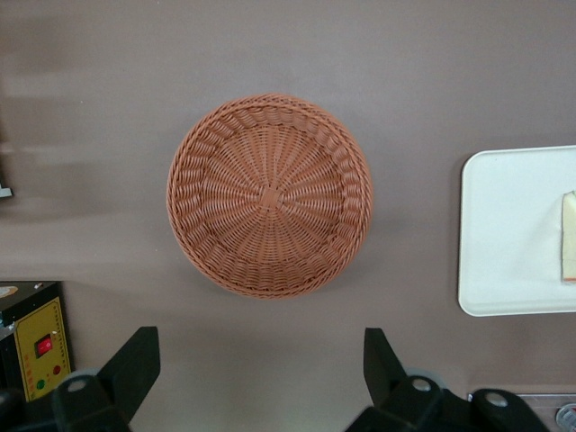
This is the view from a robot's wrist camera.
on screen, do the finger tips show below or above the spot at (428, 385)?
above
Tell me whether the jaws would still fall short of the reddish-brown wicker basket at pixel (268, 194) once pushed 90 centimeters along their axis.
no
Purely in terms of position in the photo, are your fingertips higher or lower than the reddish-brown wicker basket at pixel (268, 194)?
lower
